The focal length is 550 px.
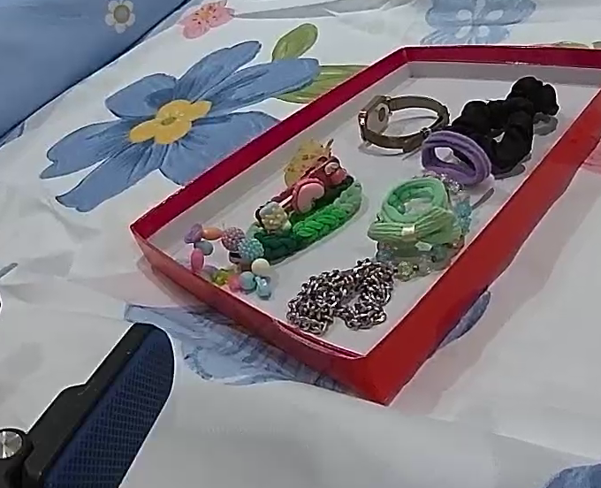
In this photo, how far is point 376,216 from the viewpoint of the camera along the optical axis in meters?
0.306

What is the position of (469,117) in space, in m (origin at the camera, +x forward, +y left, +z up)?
(0.318, -0.104, 0.077)

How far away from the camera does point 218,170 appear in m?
0.372

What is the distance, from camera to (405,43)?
0.491 meters

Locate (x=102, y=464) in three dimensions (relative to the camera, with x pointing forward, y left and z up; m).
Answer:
(0.087, 0.036, -0.040)

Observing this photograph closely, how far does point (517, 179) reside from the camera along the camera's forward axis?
283 mm

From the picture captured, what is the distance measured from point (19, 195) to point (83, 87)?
23.1 cm

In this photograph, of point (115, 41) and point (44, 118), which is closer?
point (44, 118)

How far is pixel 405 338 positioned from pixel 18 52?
63.7cm

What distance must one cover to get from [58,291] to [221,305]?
0.095 meters

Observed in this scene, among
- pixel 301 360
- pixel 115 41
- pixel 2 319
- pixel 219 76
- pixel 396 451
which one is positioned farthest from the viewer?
pixel 115 41

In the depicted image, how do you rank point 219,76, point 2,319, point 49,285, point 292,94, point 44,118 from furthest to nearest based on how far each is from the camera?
point 44,118, point 219,76, point 292,94, point 49,285, point 2,319

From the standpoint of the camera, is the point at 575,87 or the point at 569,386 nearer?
the point at 569,386

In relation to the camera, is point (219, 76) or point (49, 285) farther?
point (219, 76)

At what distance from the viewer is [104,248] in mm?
359

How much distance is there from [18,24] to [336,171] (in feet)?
1.803

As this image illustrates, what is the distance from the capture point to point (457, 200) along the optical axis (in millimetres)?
278

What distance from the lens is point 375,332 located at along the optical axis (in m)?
0.232

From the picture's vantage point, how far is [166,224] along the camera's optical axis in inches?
13.98

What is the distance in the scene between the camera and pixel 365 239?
0.291 meters

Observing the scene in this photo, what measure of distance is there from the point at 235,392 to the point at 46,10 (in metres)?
0.645

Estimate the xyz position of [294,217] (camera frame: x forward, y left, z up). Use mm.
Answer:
(314, 3, 15)

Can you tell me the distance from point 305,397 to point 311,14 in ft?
1.651
